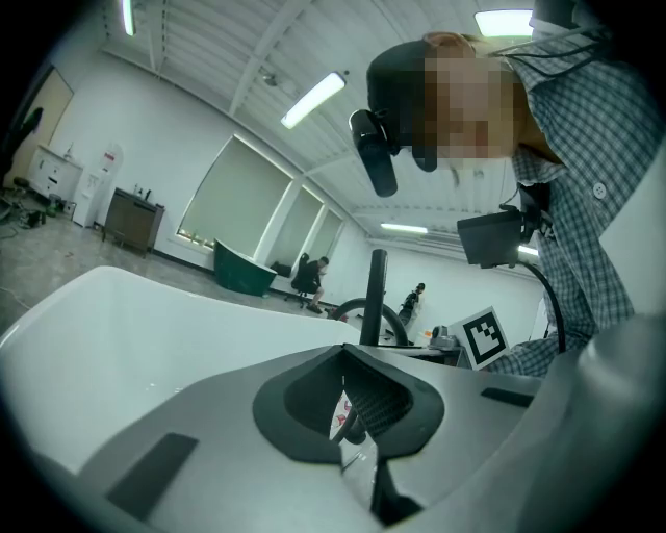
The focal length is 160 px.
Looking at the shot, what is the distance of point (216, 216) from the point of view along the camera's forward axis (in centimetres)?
264.0

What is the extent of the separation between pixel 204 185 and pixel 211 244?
117.9 cm

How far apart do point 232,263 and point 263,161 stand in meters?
2.36

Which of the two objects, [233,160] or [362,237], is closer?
[233,160]

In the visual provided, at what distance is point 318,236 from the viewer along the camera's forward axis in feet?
13.98

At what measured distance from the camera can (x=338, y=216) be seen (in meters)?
4.50

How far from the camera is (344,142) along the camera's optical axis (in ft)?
6.90

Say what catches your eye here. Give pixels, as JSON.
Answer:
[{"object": "bathtub", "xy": [125, 323]}]

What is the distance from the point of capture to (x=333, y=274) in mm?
4770

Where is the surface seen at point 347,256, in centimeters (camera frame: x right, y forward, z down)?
(32.7, 499.1, -30.2)

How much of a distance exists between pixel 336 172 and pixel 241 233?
2.50m

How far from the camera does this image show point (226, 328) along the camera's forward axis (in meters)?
0.60

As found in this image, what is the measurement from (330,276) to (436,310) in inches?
124.24

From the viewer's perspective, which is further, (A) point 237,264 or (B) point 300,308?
(B) point 300,308

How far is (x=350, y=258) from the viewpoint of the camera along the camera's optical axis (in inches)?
200.96

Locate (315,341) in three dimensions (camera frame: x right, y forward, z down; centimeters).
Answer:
(-15.7, 109.5, 56.8)

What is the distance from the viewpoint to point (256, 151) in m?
2.74

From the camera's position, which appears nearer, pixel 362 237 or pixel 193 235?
pixel 193 235
